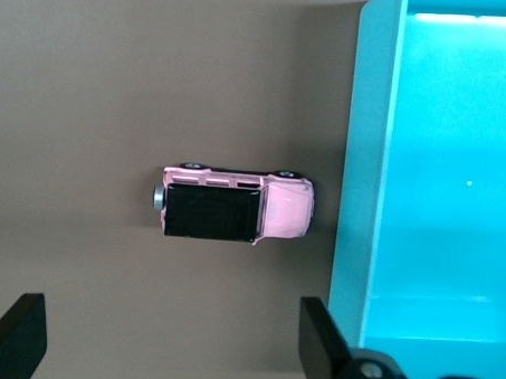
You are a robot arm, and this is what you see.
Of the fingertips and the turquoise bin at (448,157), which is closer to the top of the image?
the turquoise bin at (448,157)
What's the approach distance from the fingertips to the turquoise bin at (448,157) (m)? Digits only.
0.206
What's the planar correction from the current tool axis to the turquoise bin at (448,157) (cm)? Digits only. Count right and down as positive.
[+22.1, -2.7]
